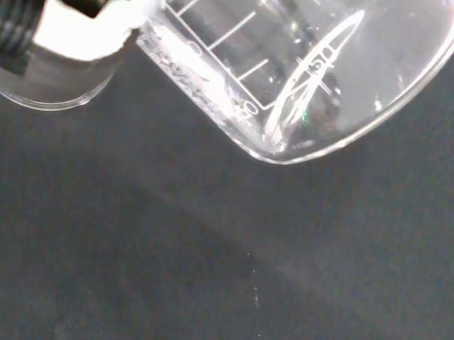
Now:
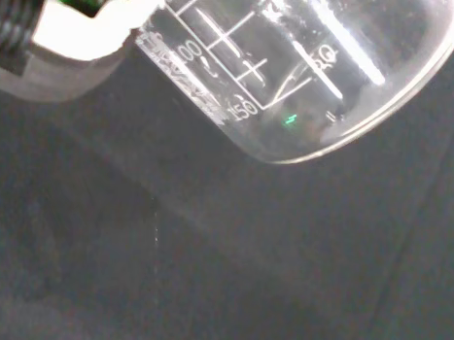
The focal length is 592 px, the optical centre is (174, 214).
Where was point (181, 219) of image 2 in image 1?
[283, 277]
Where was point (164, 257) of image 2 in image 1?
[268, 320]
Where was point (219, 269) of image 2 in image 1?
[335, 334]
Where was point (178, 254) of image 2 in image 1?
[283, 316]
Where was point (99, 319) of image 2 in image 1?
out of view
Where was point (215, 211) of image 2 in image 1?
[322, 267]
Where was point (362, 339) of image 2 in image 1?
out of view
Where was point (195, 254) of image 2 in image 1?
[304, 316]
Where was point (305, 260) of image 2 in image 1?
[444, 323]
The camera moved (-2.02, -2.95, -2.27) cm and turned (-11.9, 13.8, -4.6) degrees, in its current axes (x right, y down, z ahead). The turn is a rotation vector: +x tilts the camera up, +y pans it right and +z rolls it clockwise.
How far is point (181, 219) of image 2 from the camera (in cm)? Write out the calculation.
Match in image 1: (283, 277)
Lens distortion: small
Without the rotation = (283, 277) rotated by (11.9, -13.8, 4.6) degrees = (138, 156)
Parallax in y = 156 - 219 = -63 px
Pixels from centre = 156 - 214 = -58 px
Depth = (focal length × move down - pixels from centre × move ahead) / parallax = (592 × (-2.95) - (-58) × (-2.27)) / (-63) = (-1746.4 - 131.66) / (-63) = -1878.06 / (-63) = 29.8 cm
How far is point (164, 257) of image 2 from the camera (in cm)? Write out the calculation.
Match in image 1: (268, 320)
Lens distortion: small
Without the rotation = (268, 320) rotated by (11.9, -13.8, 4.6) degrees = (120, 196)
Parallax in y = 196 - 257 = -61 px
Pixels from centre = 196 - 214 = -18 px
Depth = (focal length × move down - pixels from centre × move ahead) / parallax = (592 × (-2.95) - (-18) × (-2.27)) / (-61) = (-1746.4 - 40.86) / (-61) = -1787.26 / (-61) = 29.3 cm
